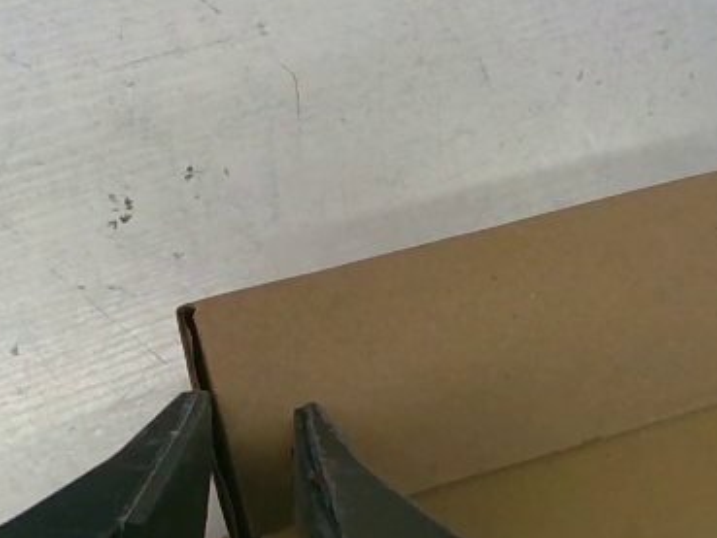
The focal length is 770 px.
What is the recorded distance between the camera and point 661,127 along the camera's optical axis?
29.2 centimetres

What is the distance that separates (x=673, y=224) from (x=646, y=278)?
1.5cm

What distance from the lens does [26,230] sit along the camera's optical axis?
23.9cm

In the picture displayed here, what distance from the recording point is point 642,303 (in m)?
0.179

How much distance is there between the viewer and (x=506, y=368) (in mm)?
169

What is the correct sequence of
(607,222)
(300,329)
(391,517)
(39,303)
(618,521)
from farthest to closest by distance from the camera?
(618,521), (39,303), (607,222), (300,329), (391,517)

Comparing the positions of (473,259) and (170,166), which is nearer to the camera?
(473,259)

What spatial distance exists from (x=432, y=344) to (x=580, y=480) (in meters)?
0.118

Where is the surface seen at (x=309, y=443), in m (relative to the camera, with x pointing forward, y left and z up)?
(0.116, 0.007, -0.027)

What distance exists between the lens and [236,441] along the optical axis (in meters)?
0.154

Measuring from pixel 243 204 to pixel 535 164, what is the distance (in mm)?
104

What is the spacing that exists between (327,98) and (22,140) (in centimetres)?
10.4

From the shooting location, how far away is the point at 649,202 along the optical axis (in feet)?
0.613

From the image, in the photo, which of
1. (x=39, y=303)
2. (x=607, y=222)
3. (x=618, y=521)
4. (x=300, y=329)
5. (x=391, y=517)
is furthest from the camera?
(x=618, y=521)

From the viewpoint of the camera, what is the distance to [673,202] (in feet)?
0.616

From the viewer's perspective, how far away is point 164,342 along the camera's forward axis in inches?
9.45

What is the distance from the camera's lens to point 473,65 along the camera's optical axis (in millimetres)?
283

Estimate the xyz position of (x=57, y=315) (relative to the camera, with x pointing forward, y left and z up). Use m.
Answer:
(0.235, 0.096, -0.015)

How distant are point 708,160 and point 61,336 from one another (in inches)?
9.27

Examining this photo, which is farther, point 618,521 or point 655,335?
point 618,521

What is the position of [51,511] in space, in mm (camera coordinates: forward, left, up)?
(85, 36, -28)

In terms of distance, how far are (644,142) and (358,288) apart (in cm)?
16.6

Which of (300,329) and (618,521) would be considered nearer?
(300,329)
